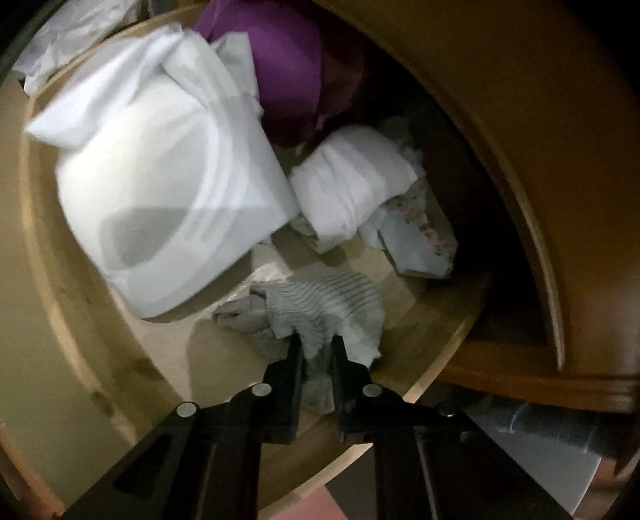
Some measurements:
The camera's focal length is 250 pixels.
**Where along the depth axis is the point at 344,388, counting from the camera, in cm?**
8.3cm

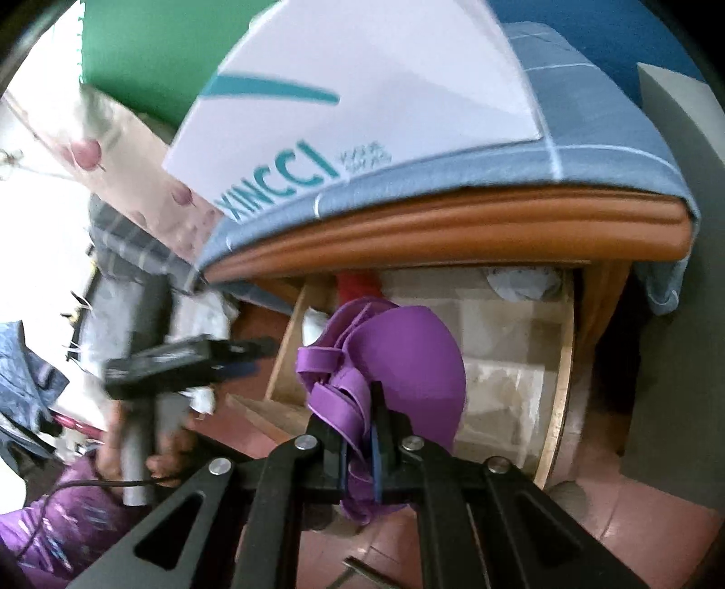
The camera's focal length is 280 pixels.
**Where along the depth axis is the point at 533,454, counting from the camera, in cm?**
20.8cm

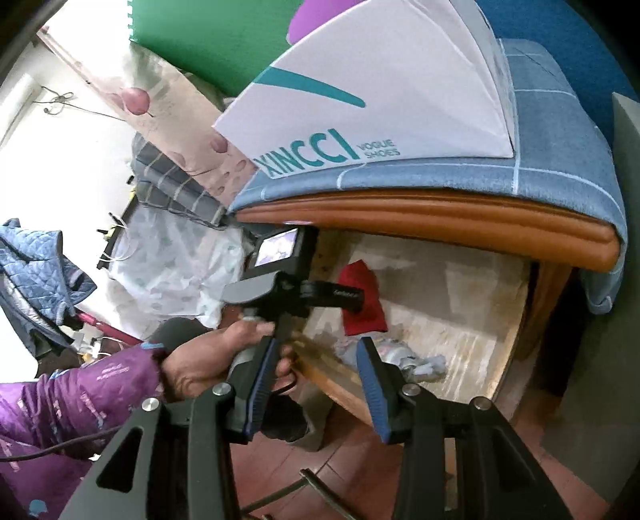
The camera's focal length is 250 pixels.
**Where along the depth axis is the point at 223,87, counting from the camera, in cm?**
57.7cm

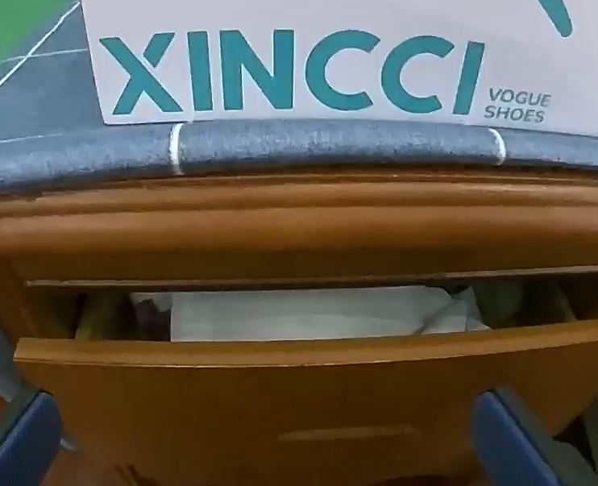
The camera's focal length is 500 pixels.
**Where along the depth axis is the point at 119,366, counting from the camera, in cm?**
23.2cm

